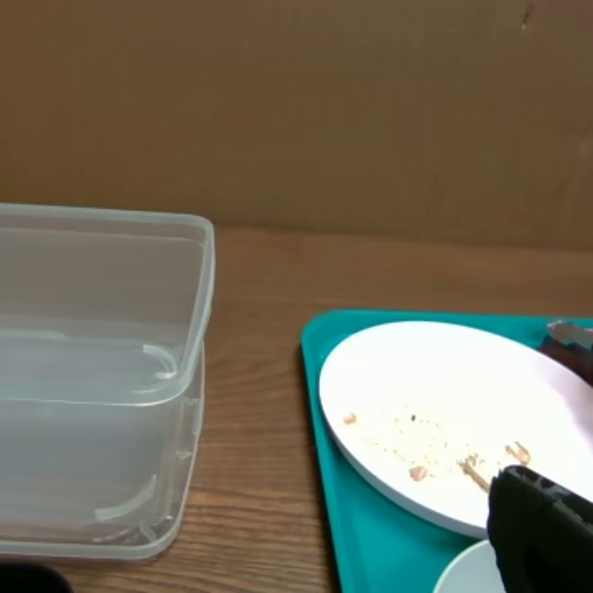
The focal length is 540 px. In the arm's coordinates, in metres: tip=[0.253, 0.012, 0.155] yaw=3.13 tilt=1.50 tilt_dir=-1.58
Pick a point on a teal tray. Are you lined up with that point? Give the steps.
Teal tray: pixel (394, 552)
Spot straight below the gripper: below the image
Offset right in the image ≈ 0.090 m
Offset up in the image ≈ 0.102 m
Image right, in the arm's axes = (cos(yaw), sin(yaw)) = (cos(3.13), sin(3.13)) = (-1.000, 0.012)
Image up, in the arm's axes = (-sin(yaw), cos(yaw)) = (-0.012, -1.000)
Move = offset right × image right + offset up × image up = 0.090 × (-1.000, 0.012) + 0.102 × (-0.012, -1.000) = (-0.091, -0.101) m
Target = tip + move = (0.253, 0.012) + (-0.091, -0.101) = (0.162, -0.089) m
Distance to move = √((-0.091)² + (-0.101)²) = 0.136 m
Lined up (within 0.02 m)? 0.136 ≥ 0.02, so no
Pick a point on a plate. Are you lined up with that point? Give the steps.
Plate: pixel (438, 392)
Spot straight below the gripper: below the image
Offset right in the image ≈ 0.148 m
Offset up in the image ≈ 0.221 m
Image right, in the arm's axes = (cos(yaw), sin(yaw)) = (cos(3.13), sin(3.13)) = (-1.000, 0.012)
Image up, in the arm's axes = (-sin(yaw), cos(yaw)) = (-0.012, -1.000)
Move = offset right × image right + offset up × image up = 0.148 × (-1.000, 0.012) + 0.221 × (-0.012, -1.000) = (-0.151, -0.219) m
Target = tip + move = (0.253, 0.012) + (-0.151, -0.219) = (0.102, -0.207) m
Distance to move = √((-0.151)² + (-0.219)²) = 0.266 m
Lined up (within 0.02 m)? 0.266 ≥ 0.02, so no
